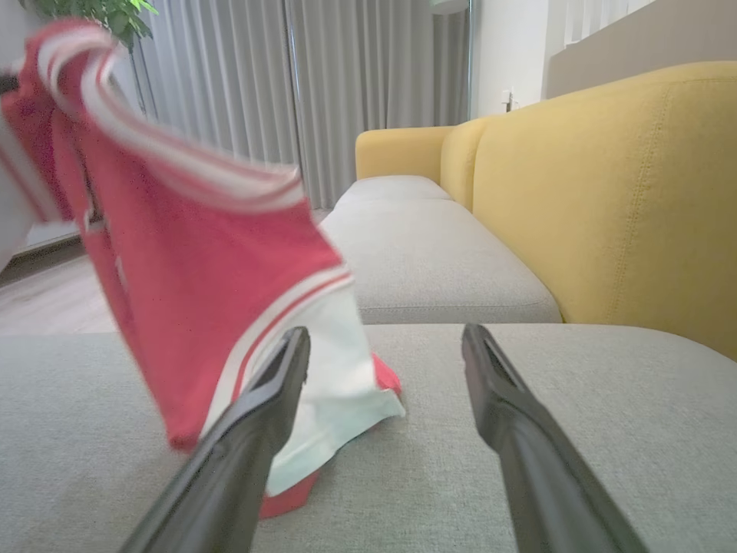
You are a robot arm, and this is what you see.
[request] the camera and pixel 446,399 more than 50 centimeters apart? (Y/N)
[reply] N
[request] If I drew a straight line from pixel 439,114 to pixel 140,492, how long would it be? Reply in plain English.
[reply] The distance is about 373.7 centimeters.
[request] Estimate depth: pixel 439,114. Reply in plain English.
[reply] Maybe 351.4 centimeters.
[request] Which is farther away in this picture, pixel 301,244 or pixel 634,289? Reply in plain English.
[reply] Pixel 634,289.
